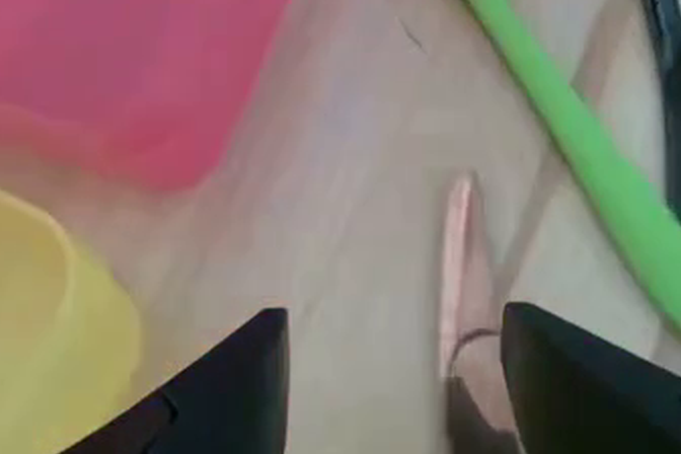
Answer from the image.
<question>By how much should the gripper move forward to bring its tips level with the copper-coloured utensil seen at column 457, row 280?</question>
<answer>8.1 cm</answer>
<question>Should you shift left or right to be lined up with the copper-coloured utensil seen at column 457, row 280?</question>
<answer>right</answer>
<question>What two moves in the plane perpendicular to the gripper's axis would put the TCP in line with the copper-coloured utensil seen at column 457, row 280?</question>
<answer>right by 2.7 cm, then down by 3.0 cm</answer>
